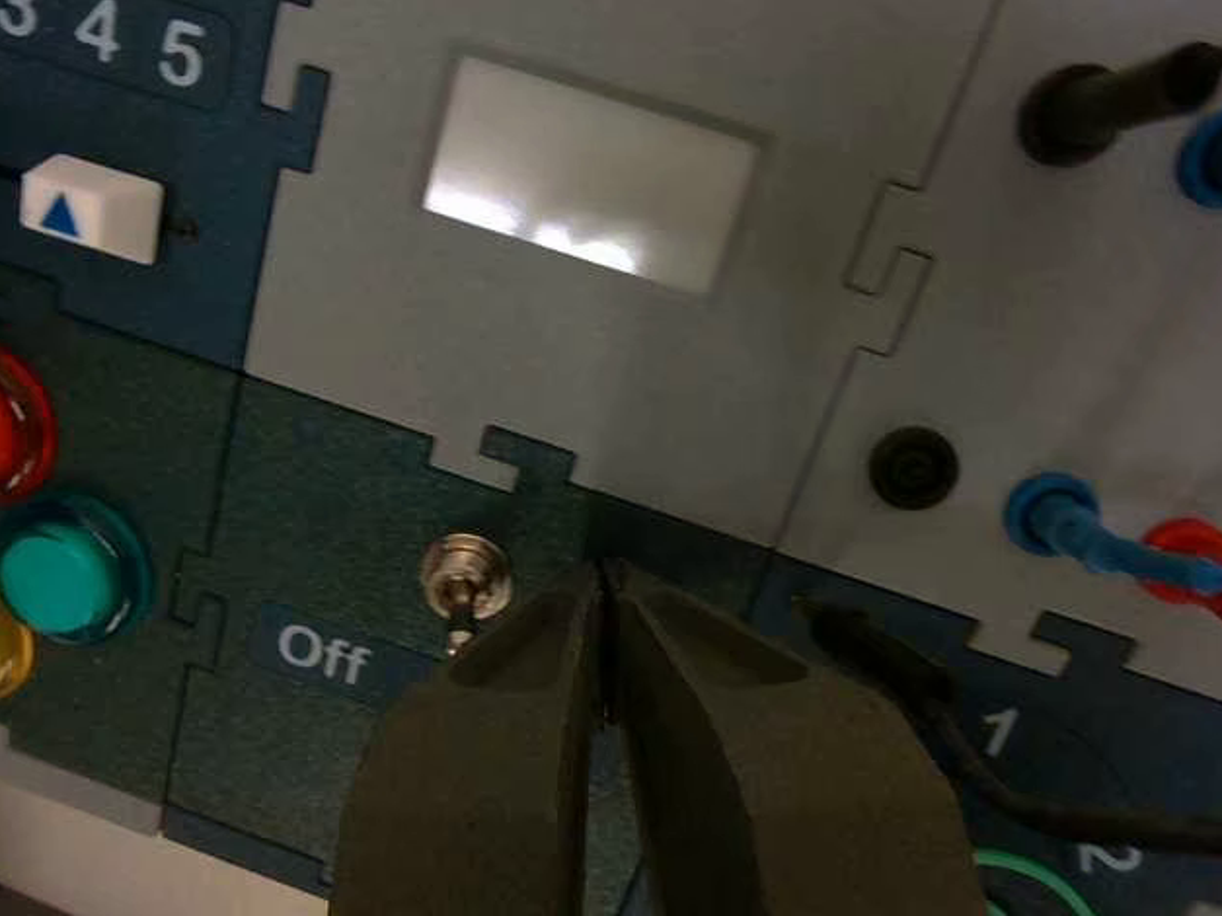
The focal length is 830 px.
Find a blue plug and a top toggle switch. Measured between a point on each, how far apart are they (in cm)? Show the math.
Blue plug: pixel (1094, 542), depth ≈ 11.9 cm
Top toggle switch: pixel (464, 572), depth ≈ 15.3 cm
Difference in the image plane ≈ 9.5 cm
Depth difference = 15.3 − 11.9 = 3.4 cm
Total distance = √(difference in the image plane² + depth difference²) = √(9.5² + 3.4²) = 10.1 cm
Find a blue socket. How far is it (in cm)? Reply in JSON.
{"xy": [1051, 503], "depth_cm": 13.3}
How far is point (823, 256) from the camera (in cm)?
13.3
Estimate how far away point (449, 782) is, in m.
0.071
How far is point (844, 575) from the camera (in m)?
0.147
